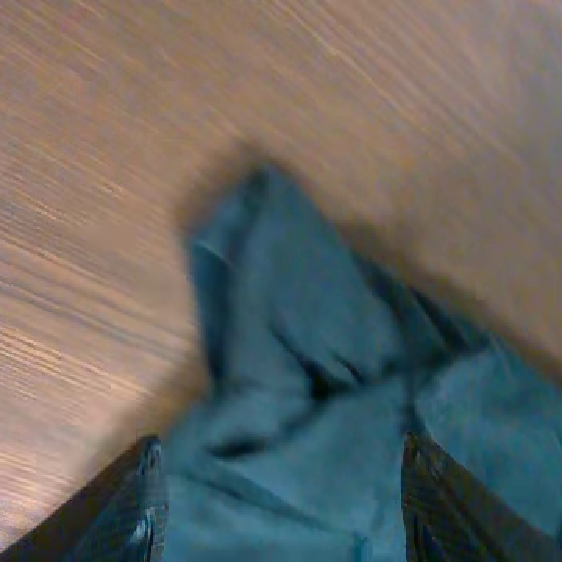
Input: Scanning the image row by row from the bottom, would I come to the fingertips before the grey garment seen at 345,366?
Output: yes
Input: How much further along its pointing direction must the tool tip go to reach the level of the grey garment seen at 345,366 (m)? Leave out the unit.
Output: 0.118
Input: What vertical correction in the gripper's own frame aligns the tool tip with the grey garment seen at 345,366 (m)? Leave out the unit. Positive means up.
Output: -0.062
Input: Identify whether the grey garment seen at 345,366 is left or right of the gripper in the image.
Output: right
